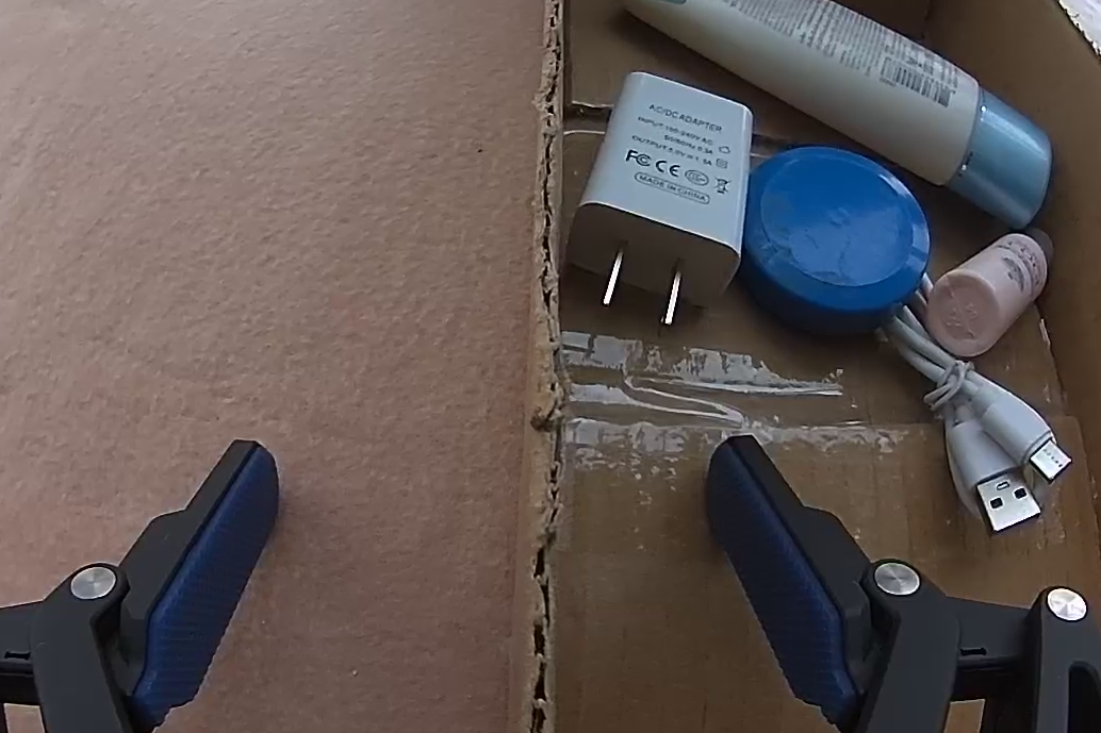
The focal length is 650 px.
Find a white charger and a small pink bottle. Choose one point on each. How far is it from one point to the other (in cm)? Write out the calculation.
White charger: at (664, 189), depth ≈ 12.8 cm
Small pink bottle: at (988, 292), depth ≈ 11.3 cm
Offset in the image plane ≈ 7.7 cm
Depth offset = 12.8 - 11.3 = 1.5 cm
Total distance = sqrt(offset in the image plane^2 + depth offset^2) = sqrt(7.7^2 + 1.5^2) = 7.8 cm
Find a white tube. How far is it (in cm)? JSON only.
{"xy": [824, 64], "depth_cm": 15.2}
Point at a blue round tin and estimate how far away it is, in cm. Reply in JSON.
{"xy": [834, 233], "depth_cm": 13.2}
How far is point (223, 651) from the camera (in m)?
0.10
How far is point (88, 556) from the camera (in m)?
0.11
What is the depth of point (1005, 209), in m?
0.14
